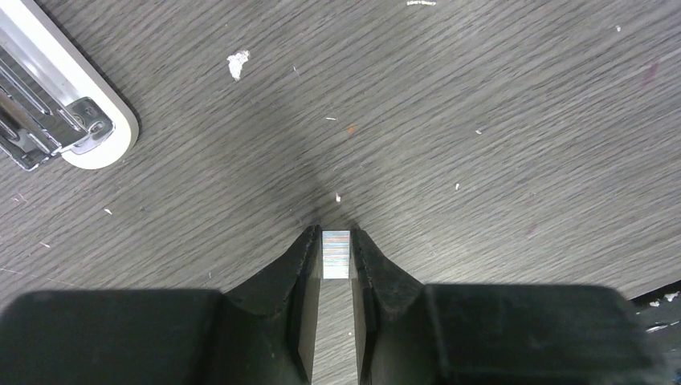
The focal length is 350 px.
Is point 214,206 less than 3 inches from the camera?

No

Estimate how far point 244,74 lies from point 327,164 in the physical scene. Measure in inches. Reply in plain English.

Best guess: 1.7 inches.

For this image, determine the depth of point 222,338. Measure in inches. Reply in plain English.

That's 1.4 inches.

